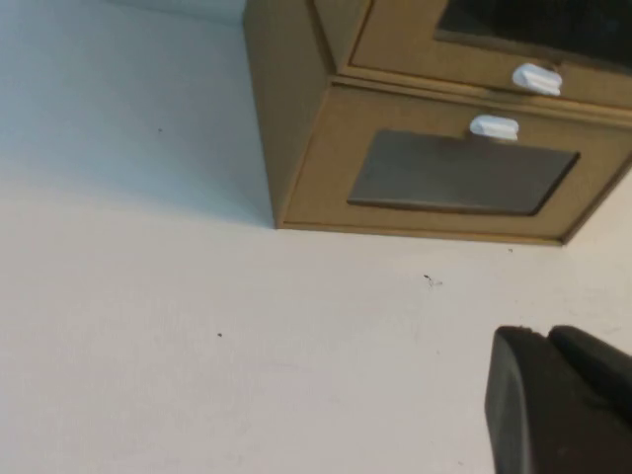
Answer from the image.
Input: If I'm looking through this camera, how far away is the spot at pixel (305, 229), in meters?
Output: ~0.477 m
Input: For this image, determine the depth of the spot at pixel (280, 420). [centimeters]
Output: ~36.3 cm
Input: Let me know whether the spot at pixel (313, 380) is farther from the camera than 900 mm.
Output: no
